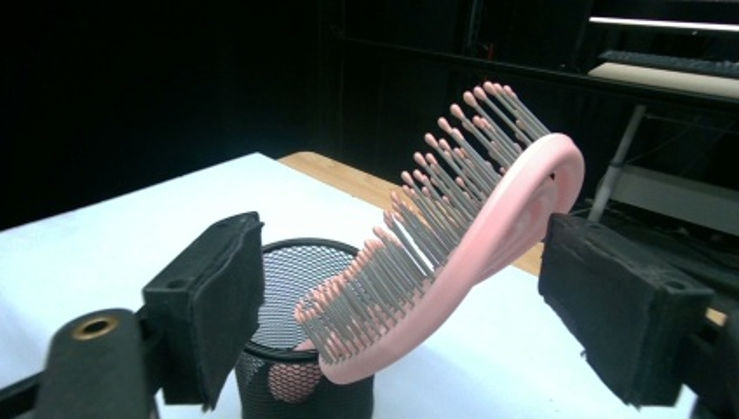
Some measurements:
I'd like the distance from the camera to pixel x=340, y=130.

1.443 m

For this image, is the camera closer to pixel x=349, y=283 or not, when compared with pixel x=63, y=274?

yep

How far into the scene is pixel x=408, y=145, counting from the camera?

1.634 m

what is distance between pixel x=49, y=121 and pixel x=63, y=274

0.771 m

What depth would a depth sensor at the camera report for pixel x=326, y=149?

1.435 m

